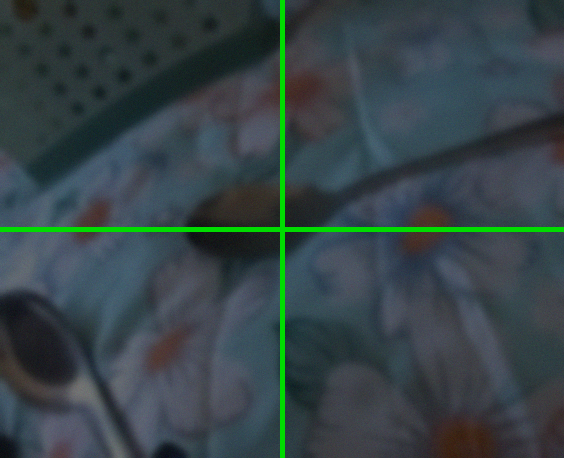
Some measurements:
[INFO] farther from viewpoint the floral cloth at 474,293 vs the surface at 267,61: the surface at 267,61
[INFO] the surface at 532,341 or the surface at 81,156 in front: the surface at 532,341
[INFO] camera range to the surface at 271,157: 19 centimetres
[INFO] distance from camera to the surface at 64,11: 22 centimetres
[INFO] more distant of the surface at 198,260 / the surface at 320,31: the surface at 320,31
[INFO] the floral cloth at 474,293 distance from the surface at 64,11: 23 centimetres
